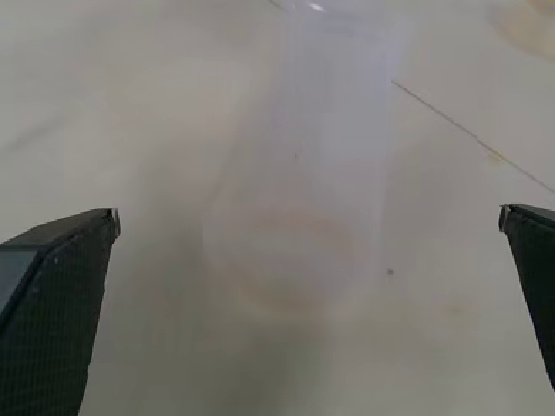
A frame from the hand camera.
### Depth of the spot at pixel 30,237 from the viewer? I need it in millimeters.
About 80 mm.

### Tell which is farther away: the spot at pixel 548,185 or the spot at pixel 90,354.
The spot at pixel 548,185.

### Let me know how far beyond the spot at pixel 544,258 the spot at pixel 377,292 sits along the viewing direction. I need it in millimeters.
About 185 mm.

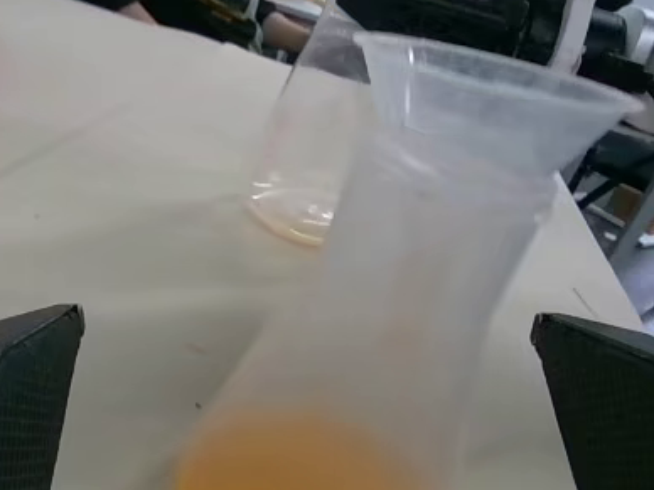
### Depth of the spot at pixel 203,243 from the viewer? I need it in millimeters.
About 338 mm.

### Tell which is farther away: the spot at pixel 63,398 or the spot at pixel 552,63.
The spot at pixel 552,63.

### Let me know how far beyond the spot at pixel 405,2 the spot at pixel 31,140 sits along the viewing direction. I need it in millimeters.
About 112 mm.

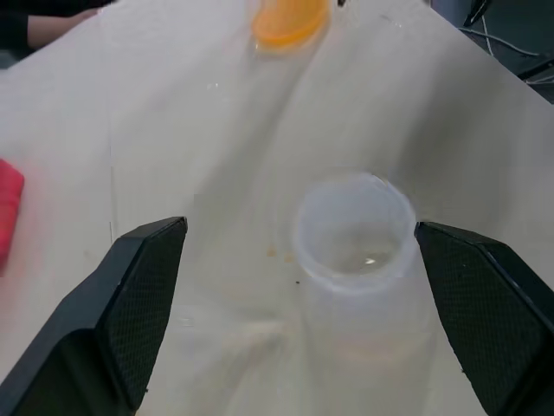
### Depth of the spot at pixel 456,36 from the viewer? I need it in millimeters.
About 326 mm.

### Tell which is farther away: the spot at pixel 492,366 or the spot at pixel 362,17.
The spot at pixel 362,17.

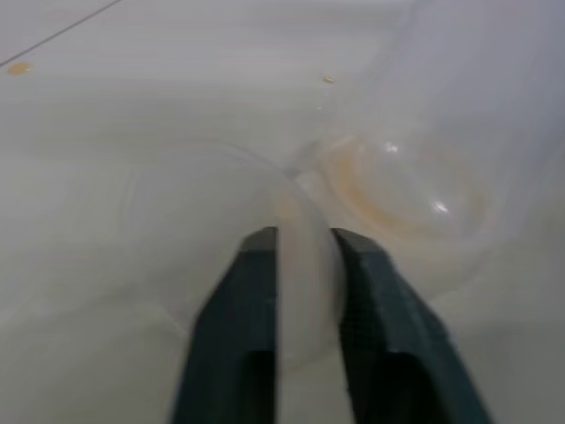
### Depth of the spot at pixel 378,305 from the viewer? I need it in millimeters.
About 66 mm.

### Tell which is farther away: the spot at pixel 377,208 or the spot at pixel 101,19.
The spot at pixel 101,19.

